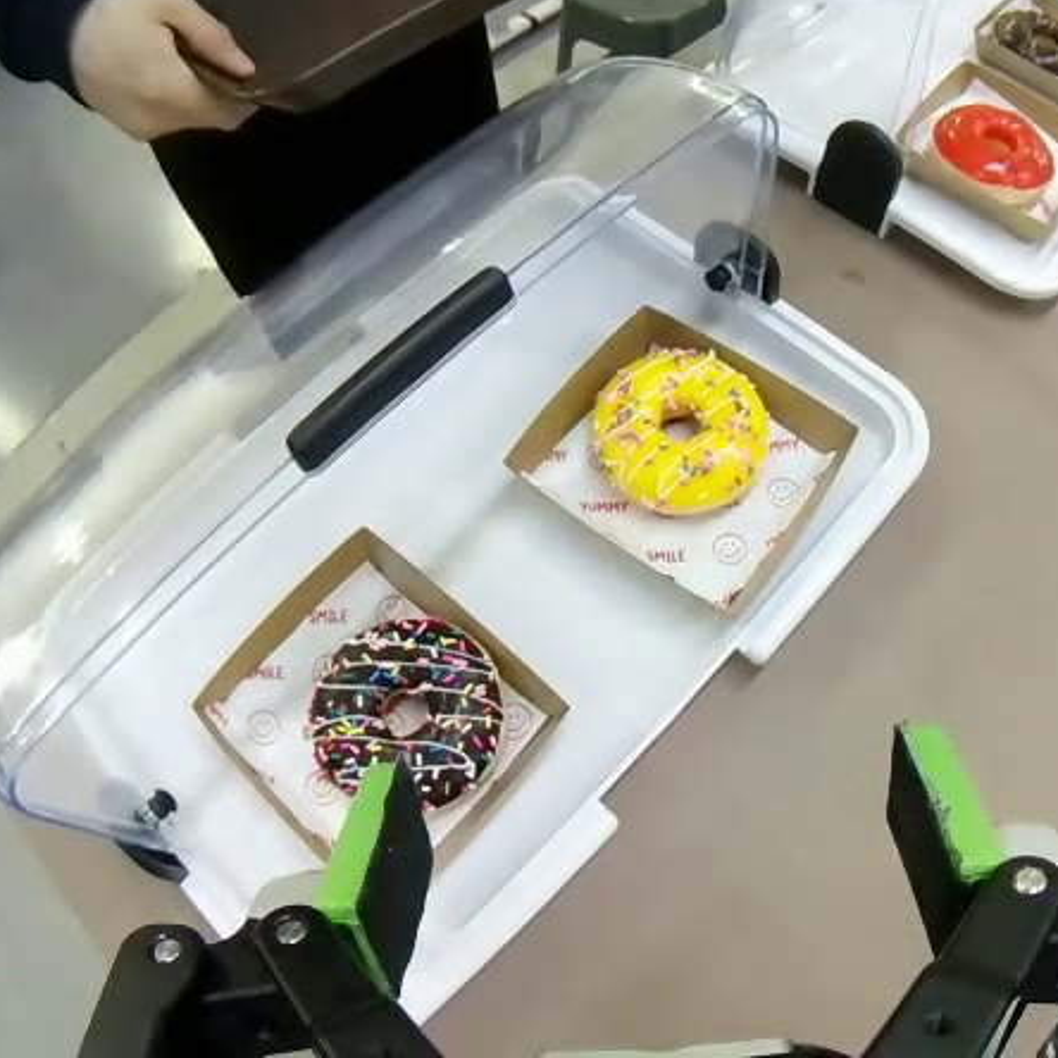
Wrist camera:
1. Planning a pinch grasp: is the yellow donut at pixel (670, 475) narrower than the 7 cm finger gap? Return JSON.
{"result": false}
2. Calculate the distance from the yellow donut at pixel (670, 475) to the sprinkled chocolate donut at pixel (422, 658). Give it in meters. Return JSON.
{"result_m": 0.152}
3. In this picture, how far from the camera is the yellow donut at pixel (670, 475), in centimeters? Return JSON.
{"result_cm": 43.4}
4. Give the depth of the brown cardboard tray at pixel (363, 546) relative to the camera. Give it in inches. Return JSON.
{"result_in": 16.9}
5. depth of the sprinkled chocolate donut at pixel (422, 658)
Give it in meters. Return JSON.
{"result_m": 0.384}
